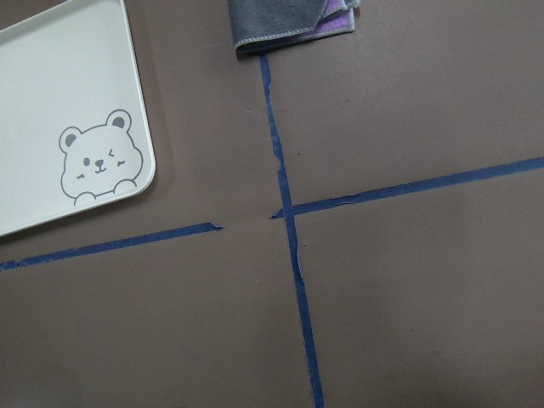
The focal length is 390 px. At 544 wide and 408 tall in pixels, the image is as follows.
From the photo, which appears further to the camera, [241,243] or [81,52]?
[81,52]

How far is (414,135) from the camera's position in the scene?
38.5cm

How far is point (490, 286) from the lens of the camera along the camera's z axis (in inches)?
13.98

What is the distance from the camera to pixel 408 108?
38.9 centimetres

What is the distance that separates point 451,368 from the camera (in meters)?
0.355

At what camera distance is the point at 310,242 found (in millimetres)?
398

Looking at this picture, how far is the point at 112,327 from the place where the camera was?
441 mm

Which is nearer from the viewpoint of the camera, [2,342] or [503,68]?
[503,68]

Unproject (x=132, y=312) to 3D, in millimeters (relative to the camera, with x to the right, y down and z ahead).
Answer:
(-157, 122, 437)

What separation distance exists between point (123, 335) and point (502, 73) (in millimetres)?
473

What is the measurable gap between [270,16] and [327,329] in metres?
0.330

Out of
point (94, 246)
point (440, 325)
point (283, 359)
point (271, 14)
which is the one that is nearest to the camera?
point (440, 325)

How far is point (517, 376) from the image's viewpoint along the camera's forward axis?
0.342 m

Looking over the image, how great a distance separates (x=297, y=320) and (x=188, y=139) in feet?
0.749

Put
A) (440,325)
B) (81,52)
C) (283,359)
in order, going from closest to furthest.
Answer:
(440,325), (283,359), (81,52)

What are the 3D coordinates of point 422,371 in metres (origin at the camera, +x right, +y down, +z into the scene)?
(0.137, 0.156, 0.361)

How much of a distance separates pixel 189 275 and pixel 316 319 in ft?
0.471

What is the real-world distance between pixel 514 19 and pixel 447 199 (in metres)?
0.184

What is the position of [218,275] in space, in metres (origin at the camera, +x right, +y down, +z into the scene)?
(-0.058, 0.078, 0.418)

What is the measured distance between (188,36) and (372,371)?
0.410m

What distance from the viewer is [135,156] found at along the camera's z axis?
1.491 feet

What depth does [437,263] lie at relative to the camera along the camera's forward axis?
36.8 cm

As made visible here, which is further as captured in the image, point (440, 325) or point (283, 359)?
point (283, 359)
